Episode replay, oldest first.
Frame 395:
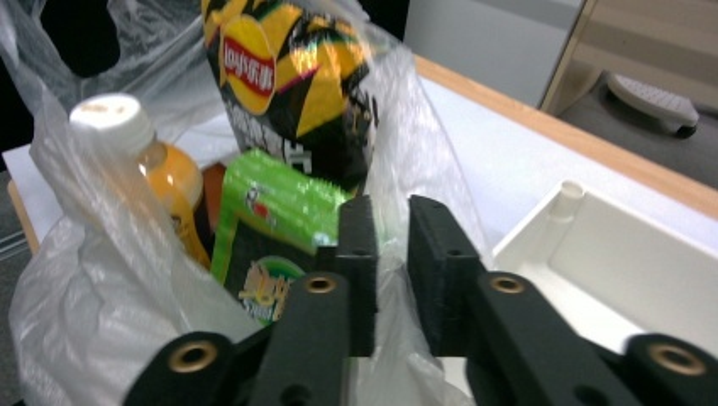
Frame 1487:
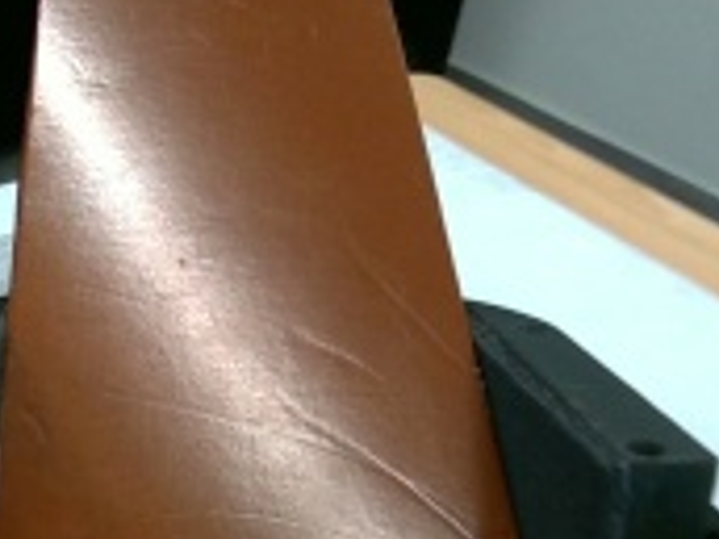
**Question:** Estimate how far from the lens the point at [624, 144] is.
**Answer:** 162.4 centimeters, roughly.

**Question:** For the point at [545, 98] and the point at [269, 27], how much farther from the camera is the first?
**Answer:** 153.6 centimeters farther.

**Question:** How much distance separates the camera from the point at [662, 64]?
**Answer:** About 153.2 centimeters from the camera.

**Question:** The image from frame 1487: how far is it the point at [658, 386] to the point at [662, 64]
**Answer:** About 120.0 centimeters, straight-line.

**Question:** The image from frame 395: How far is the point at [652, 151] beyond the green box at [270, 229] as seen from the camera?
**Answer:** The gap is 122.8 centimeters.

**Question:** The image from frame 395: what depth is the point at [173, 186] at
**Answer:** 19.2 centimeters from the camera.

